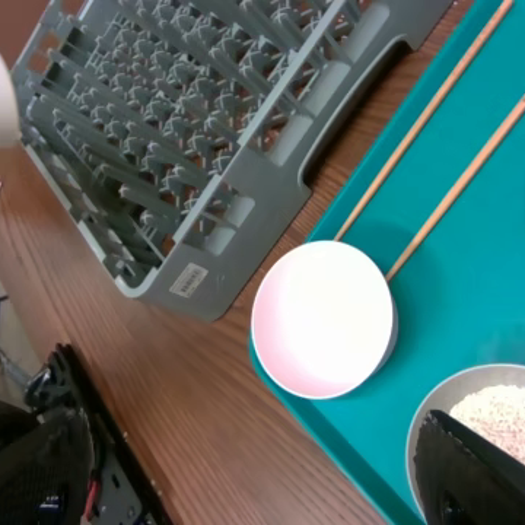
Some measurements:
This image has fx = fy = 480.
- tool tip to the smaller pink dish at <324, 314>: 304 mm
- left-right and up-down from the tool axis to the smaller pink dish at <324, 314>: right by 59 mm / down by 132 mm
